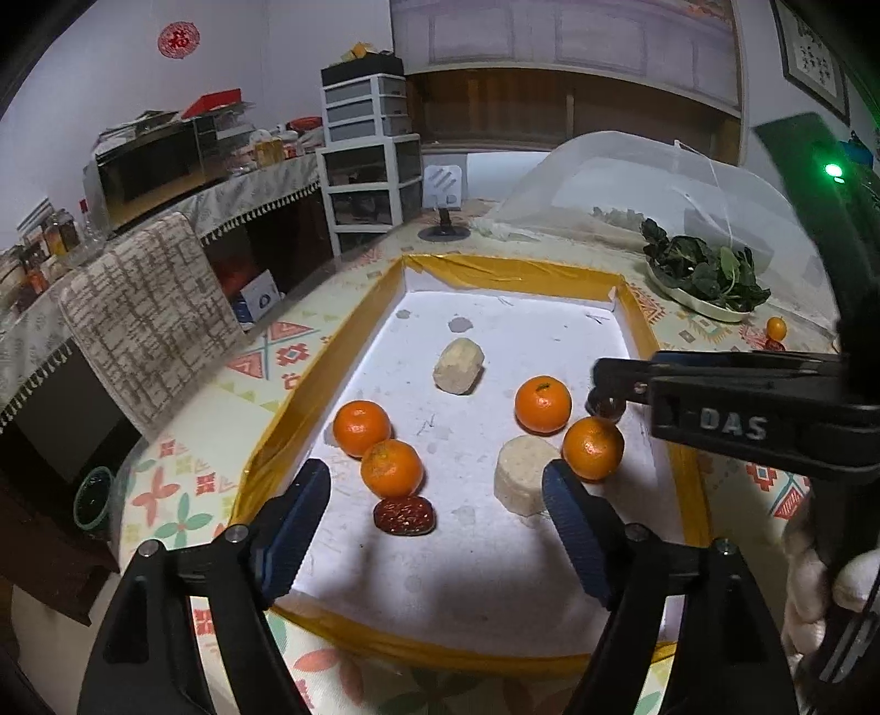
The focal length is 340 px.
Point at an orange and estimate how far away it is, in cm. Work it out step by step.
Pixel: (392, 470)
Opposite edges: (365, 483), (418, 456)
Size in the image = sqrt((418 - 365)^2 + (483 - 456)^2) = 59 px
Physical size: about 3.1 cm
Distance = focal length * physical size / size in the image = 340 * 3.1 / 59 = 17.9 cm
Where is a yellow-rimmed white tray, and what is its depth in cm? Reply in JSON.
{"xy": [487, 592], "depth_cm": 13.7}
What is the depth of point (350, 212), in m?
1.42
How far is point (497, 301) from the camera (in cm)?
32.9
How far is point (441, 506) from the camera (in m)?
0.17
